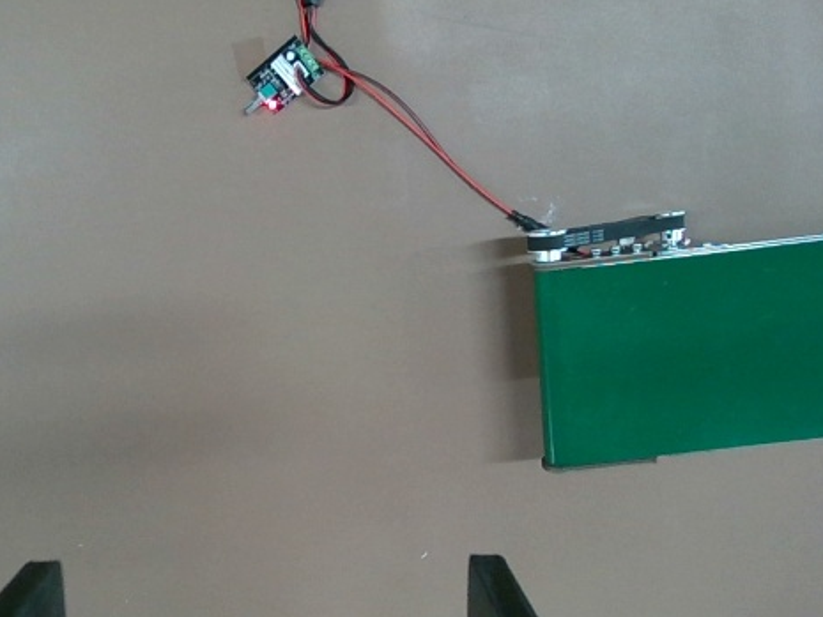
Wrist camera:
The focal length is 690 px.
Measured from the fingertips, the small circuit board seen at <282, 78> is 420 millimetres away.
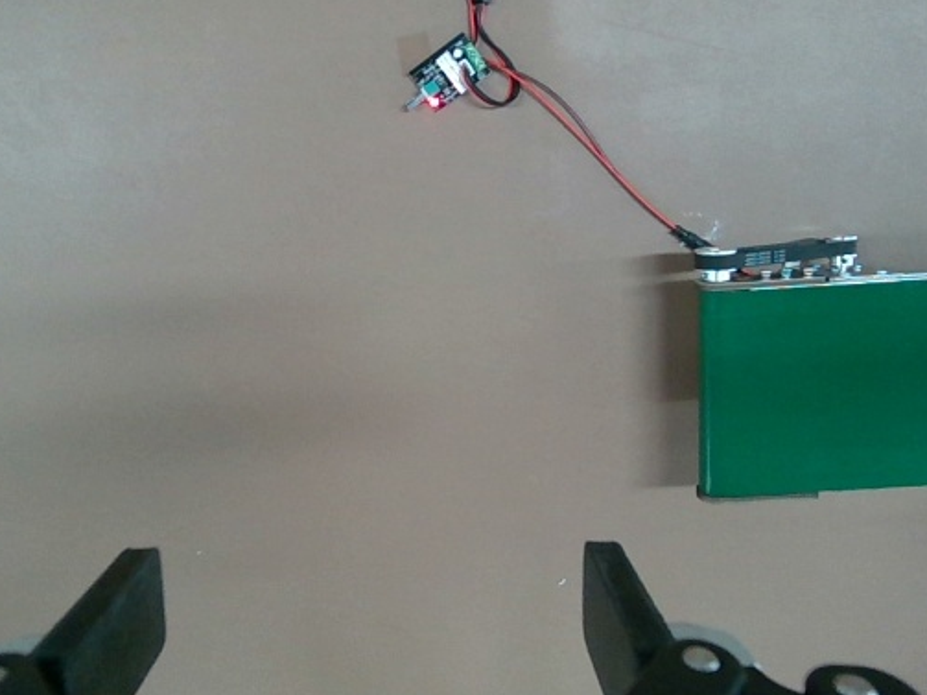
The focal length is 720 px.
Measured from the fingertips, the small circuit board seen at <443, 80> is 413 millimetres away.
